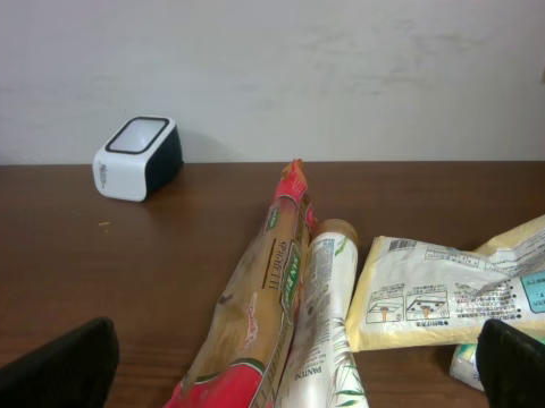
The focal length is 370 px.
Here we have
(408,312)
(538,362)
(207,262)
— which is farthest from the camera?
(207,262)

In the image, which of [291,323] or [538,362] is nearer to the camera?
[538,362]

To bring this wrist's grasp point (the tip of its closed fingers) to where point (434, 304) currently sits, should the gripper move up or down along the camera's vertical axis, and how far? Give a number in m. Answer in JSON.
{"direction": "down", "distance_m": 0.038}

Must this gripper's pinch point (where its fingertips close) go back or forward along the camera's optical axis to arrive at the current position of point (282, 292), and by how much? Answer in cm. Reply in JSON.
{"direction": "forward", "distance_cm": 18.5}

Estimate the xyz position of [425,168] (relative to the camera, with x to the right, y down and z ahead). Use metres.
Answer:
(0.251, -0.059, 0.589)

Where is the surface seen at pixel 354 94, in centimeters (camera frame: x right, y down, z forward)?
(12.9, -17.1, 56.7)

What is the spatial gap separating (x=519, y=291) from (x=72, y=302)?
1.255ft

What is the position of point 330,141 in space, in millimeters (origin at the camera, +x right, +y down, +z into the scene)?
(99, -105, 611)

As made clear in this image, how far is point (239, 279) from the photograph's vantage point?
0.306 meters

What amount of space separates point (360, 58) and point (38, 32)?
0.489m

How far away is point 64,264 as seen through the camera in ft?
1.383

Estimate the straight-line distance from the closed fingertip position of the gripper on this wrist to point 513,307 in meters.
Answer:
0.205

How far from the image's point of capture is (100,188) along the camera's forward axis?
21.50 inches

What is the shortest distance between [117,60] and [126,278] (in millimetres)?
366

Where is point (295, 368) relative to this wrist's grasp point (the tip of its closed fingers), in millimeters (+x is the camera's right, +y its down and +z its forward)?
(10, 76, 150)

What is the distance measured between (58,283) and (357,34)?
0.492 meters

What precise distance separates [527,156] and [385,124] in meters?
0.249

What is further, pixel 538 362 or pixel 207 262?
pixel 207 262

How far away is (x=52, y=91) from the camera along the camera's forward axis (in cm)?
62.0

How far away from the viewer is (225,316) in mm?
284

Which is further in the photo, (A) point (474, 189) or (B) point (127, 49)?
(B) point (127, 49)

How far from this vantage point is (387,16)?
506mm

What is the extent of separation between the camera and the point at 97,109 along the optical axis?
628 millimetres

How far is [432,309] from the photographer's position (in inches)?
10.11

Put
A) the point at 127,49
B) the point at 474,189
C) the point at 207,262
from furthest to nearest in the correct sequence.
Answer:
the point at 127,49
the point at 474,189
the point at 207,262

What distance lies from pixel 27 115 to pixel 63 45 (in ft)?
0.481

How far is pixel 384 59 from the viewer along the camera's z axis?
0.536 m
